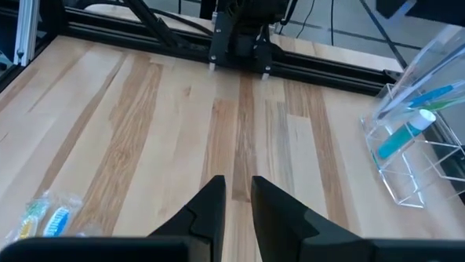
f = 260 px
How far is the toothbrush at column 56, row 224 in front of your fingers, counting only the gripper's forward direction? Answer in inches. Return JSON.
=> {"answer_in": 4}
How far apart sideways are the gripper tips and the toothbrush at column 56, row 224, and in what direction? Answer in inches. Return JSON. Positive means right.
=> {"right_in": -6}
